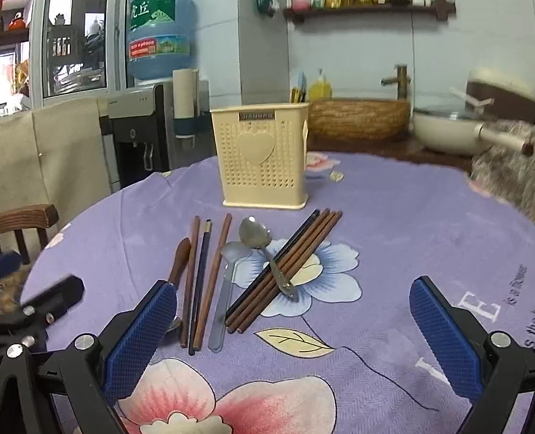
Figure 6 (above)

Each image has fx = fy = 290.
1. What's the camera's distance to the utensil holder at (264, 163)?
~42.1 cm.
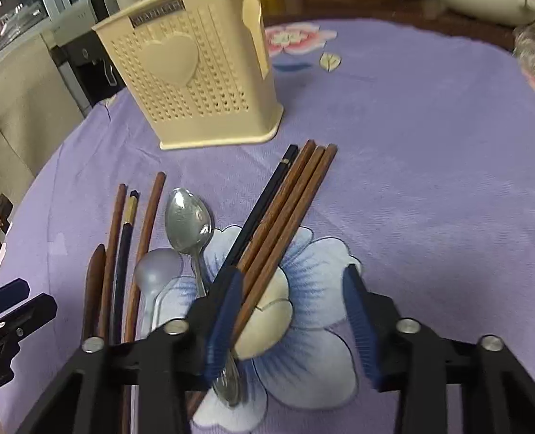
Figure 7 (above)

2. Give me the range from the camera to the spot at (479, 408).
~4.6 cm.
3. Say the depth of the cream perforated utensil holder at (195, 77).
~21.6 cm.
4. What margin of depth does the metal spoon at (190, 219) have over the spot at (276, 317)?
~5.1 cm.
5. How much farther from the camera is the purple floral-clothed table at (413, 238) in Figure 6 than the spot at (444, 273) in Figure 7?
17.1 cm.
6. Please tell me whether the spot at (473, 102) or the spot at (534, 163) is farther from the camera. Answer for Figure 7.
The spot at (473, 102).
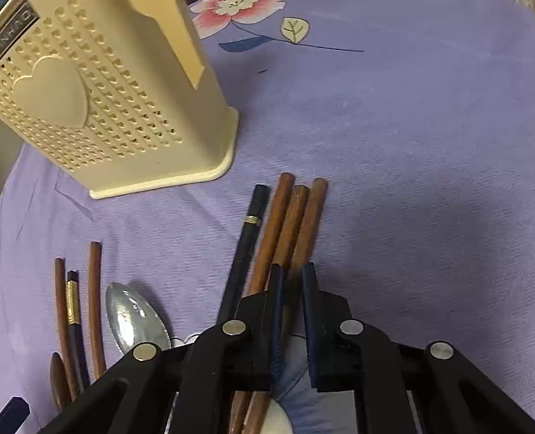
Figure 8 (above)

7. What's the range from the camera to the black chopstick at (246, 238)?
~14.8 cm.
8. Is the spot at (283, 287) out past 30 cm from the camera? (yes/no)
No.
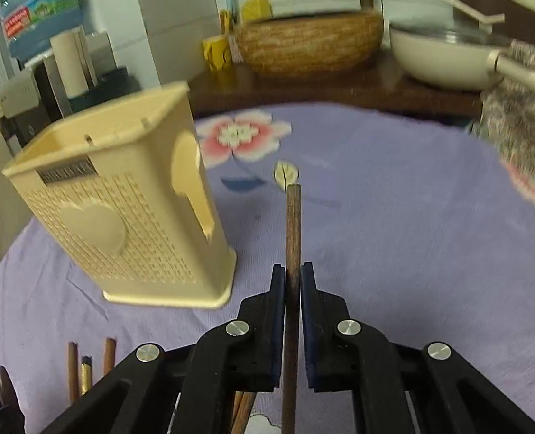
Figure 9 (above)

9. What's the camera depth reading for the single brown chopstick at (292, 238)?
~13.5 cm.
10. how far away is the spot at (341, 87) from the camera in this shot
~53.1 cm.
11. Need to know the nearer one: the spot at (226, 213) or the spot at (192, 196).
The spot at (192, 196).
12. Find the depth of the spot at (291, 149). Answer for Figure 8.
~17.0 cm.
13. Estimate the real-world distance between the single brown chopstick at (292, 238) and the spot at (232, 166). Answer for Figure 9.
~25.4 cm.
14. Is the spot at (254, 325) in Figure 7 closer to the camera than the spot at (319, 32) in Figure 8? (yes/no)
Yes.
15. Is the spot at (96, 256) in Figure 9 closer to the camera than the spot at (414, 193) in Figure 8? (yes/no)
No.
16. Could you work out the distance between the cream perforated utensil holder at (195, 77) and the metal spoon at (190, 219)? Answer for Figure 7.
~11.6 cm.
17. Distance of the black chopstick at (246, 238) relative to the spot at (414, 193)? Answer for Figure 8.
~8.8 cm.
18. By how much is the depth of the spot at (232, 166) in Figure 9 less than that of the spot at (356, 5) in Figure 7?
14.7 cm.
